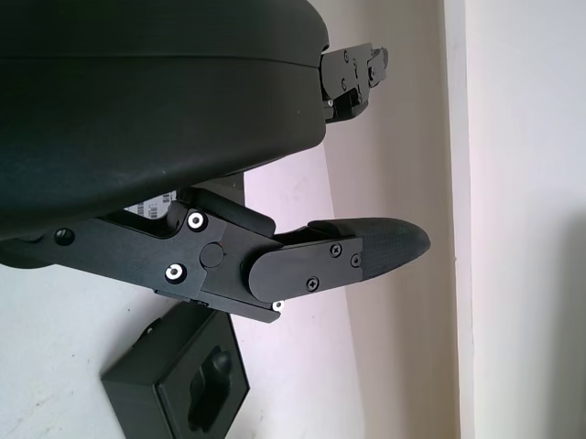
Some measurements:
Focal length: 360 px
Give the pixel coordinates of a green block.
I can't spot any green block.
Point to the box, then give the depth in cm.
(178, 388), 17.0 centimetres
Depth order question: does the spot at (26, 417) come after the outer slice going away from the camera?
I don't see the outer slice anywhere in the frame.
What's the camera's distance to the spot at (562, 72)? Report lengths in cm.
35.5 centimetres
